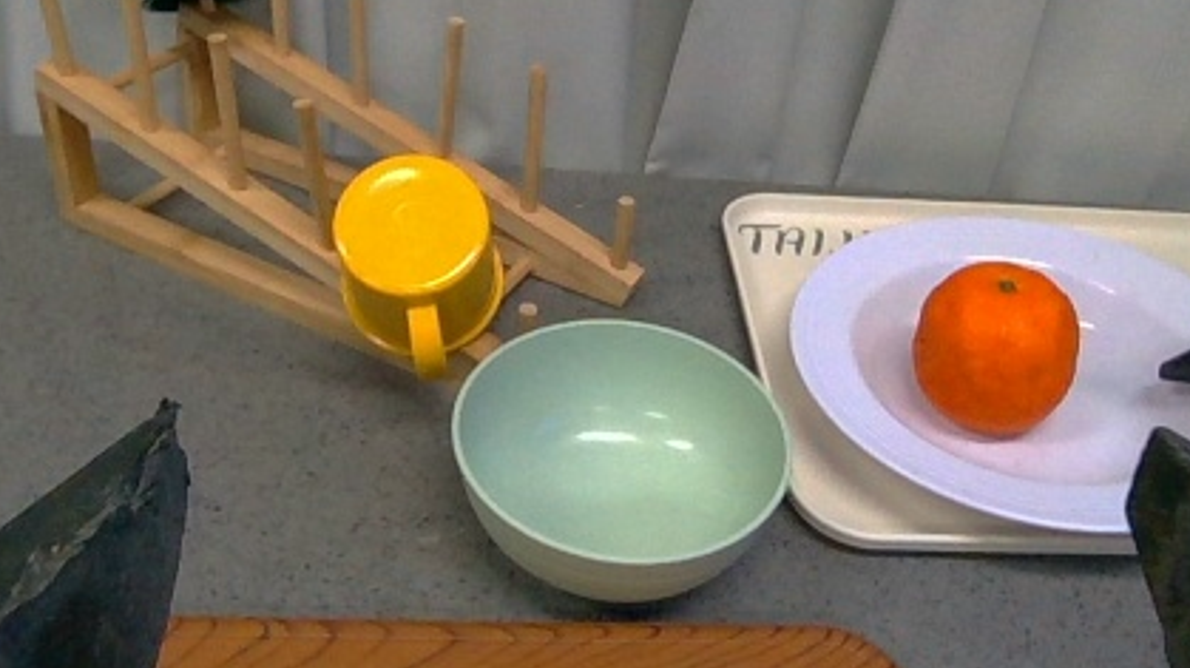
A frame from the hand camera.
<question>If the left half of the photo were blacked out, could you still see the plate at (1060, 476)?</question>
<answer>yes</answer>
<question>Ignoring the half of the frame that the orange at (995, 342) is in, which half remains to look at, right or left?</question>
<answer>left</answer>
